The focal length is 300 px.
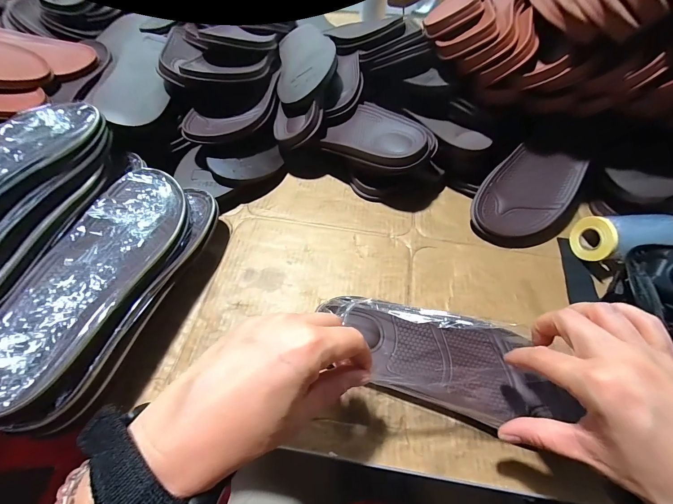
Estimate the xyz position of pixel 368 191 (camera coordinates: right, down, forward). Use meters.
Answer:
(0.046, -0.087, 0.425)

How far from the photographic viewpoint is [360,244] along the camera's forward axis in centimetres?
39.0

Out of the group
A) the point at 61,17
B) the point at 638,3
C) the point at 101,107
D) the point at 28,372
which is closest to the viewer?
the point at 28,372

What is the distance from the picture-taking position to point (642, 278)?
30.9 centimetres

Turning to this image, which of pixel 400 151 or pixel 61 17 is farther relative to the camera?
pixel 61 17

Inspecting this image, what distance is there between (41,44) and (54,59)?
4.3cm

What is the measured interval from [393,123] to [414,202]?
11.4 cm

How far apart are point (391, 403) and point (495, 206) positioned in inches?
11.18

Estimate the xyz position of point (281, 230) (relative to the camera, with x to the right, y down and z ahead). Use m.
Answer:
(-0.073, -0.029, 0.398)

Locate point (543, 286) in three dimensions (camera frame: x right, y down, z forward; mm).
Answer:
(252, 42, 362)

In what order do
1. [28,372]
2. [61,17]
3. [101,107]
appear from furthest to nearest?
[61,17]
[101,107]
[28,372]

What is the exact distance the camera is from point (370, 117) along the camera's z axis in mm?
432

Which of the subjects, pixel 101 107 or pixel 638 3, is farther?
pixel 101 107

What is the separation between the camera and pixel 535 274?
1.214ft

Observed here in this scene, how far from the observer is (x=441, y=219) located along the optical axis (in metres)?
0.418

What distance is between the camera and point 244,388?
6.11 inches

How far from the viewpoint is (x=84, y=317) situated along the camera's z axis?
9.90 inches

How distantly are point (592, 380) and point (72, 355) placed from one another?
37.0 centimetres

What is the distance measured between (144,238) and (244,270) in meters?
0.111

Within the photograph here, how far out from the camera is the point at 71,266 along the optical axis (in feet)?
0.925

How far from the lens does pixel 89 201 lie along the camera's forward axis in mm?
326

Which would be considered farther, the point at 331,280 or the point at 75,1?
the point at 75,1

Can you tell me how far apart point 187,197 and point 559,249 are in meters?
0.481
